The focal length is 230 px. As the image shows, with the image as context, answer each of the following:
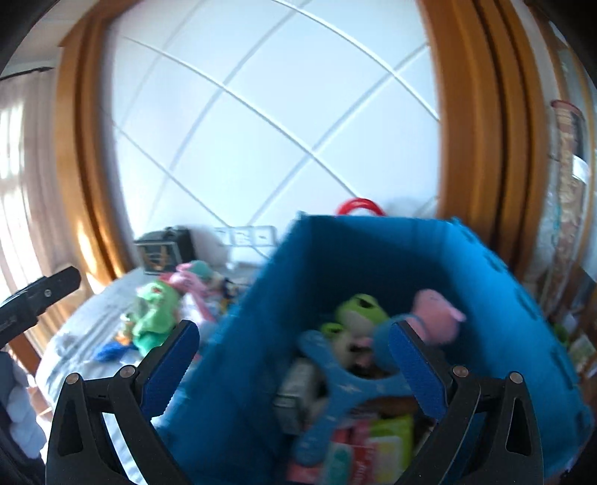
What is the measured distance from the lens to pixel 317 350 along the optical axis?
0.381m

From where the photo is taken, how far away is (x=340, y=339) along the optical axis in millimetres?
414

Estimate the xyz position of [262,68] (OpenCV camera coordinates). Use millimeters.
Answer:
(-128, -670, 634)

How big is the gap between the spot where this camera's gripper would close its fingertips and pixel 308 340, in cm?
30.2

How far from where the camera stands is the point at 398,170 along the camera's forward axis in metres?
0.641

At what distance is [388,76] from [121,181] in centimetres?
126.7

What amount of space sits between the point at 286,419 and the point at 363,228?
0.434 meters

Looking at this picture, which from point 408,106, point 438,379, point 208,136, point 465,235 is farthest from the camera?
point 208,136

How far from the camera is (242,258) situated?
3.217 ft

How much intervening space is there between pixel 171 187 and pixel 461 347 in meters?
1.143

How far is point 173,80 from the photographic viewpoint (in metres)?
0.665

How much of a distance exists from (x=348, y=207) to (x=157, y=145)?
33.62 inches

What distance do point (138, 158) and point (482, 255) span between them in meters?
1.288

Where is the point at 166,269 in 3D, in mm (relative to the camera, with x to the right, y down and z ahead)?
(-596, 83, 928)

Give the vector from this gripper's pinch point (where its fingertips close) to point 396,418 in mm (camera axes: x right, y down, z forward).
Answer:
(163, 240, 150)

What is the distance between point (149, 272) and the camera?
0.947 meters

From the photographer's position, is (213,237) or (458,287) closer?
(458,287)

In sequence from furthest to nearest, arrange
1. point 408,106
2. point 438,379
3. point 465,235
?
point 408,106 → point 465,235 → point 438,379

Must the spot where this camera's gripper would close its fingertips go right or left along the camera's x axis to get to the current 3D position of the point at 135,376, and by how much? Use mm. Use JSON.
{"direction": "left", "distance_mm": 61}

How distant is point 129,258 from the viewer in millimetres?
1096

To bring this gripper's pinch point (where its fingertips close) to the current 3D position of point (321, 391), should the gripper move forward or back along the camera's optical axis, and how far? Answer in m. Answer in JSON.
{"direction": "forward", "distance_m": 0.226}

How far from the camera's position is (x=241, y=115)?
2.385 feet

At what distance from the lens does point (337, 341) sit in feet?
1.348

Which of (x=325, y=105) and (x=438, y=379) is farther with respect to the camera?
(x=325, y=105)

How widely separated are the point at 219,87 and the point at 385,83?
60.5 cm

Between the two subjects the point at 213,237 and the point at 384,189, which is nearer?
the point at 384,189

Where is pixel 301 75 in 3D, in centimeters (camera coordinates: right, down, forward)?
(1.4, -61.9, 63.5)
